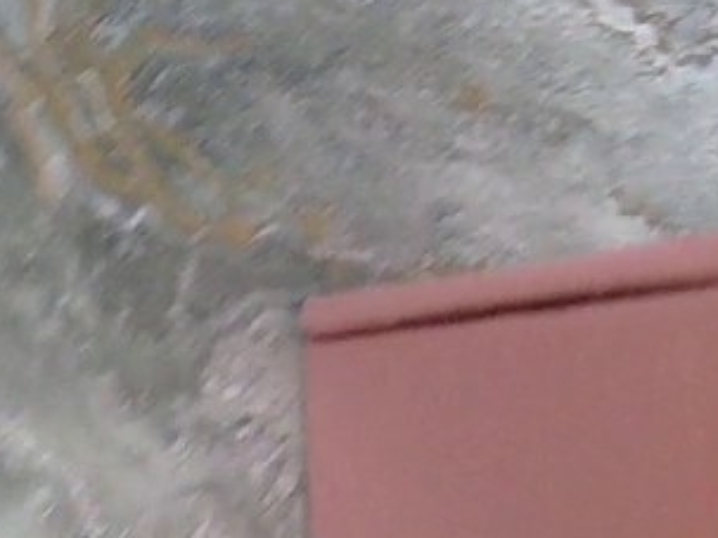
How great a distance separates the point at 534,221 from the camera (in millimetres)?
202

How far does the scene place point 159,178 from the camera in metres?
0.157

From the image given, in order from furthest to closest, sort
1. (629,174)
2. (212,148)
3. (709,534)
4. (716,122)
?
(716,122) > (629,174) > (212,148) > (709,534)

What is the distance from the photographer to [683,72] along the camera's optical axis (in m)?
0.236

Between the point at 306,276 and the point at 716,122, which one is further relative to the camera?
the point at 716,122

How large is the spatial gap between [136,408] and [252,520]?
0.028 m

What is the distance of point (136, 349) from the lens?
15.0cm

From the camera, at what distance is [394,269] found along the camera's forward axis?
18.0 centimetres

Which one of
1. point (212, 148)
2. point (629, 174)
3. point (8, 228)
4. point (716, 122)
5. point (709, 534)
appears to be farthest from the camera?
point (716, 122)

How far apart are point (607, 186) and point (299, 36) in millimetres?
83

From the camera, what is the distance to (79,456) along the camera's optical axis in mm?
143

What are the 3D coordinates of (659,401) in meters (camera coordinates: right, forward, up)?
(0.038, 0.115, -0.017)

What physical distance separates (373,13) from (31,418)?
0.100m

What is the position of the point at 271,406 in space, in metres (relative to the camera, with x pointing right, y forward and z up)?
(-0.015, 0.162, -0.024)

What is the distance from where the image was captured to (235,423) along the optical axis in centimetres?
15.8

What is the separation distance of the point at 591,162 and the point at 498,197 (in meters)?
0.031

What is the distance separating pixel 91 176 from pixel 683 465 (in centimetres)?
9.9

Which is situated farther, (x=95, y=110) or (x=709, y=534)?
(x=95, y=110)

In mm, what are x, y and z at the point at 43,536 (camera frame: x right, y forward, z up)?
(-48, 139, -40)

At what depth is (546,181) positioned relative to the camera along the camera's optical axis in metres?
0.205

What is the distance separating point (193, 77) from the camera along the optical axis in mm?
162

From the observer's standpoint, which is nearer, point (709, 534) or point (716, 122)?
point (709, 534)
